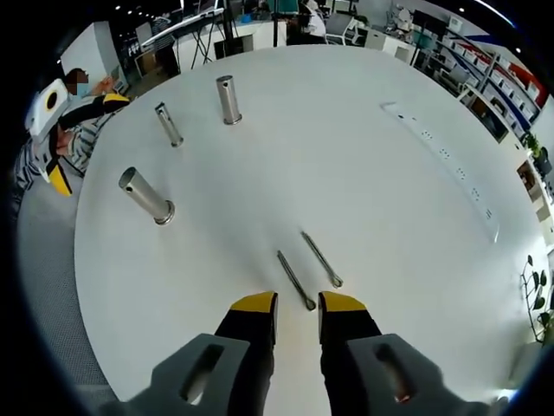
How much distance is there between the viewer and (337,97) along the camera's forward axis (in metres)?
0.249

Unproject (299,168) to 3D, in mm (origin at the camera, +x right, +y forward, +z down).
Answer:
(11, 179, -43)

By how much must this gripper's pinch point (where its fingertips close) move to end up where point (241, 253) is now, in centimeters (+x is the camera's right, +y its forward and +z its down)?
(-4.2, 1.6, -2.8)

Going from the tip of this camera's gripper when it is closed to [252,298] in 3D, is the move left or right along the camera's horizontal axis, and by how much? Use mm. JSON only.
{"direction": "left", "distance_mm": 24}

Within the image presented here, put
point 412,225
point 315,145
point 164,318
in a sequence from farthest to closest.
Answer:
point 315,145 > point 412,225 > point 164,318

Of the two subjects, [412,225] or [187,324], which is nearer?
[187,324]

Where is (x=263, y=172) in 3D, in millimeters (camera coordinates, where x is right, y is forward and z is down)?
(-24, 177, -39)

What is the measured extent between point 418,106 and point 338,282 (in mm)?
402

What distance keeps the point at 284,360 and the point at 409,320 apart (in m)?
0.110

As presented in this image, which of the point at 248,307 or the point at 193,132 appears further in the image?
the point at 193,132

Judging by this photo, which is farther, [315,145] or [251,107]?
[251,107]

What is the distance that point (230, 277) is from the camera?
0.435 ft

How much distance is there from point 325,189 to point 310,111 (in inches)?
5.17

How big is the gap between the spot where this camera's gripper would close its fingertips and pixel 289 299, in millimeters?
5

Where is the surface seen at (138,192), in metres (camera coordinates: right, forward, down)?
(-0.118, 0.108, -0.015)

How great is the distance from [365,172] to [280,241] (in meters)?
0.115

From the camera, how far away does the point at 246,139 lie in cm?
19.8

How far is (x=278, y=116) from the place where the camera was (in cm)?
21.8

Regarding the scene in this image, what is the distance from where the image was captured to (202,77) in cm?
30.7

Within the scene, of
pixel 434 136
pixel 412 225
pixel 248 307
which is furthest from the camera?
pixel 434 136

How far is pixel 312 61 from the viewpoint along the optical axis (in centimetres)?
33.7

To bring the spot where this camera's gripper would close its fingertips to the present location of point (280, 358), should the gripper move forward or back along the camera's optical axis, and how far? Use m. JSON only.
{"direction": "back", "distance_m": 0.020}

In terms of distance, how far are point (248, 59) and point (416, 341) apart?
62.1 cm

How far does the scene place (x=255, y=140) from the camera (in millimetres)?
197

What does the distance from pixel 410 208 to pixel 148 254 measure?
270mm

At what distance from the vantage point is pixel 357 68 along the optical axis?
1.115 ft

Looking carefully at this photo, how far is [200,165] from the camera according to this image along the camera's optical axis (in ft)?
0.596
